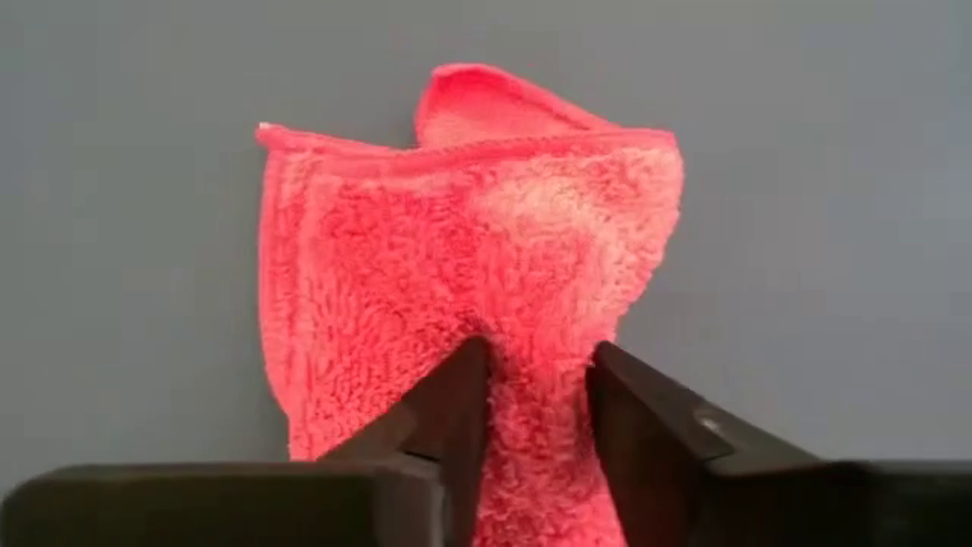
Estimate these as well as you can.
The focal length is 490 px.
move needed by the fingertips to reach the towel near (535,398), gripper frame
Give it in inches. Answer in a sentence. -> Using the gripper's own axes, the move from the fingertips to the towel near (535,398) is 0.0 in left, 0.2 in down and 0.2 in back.
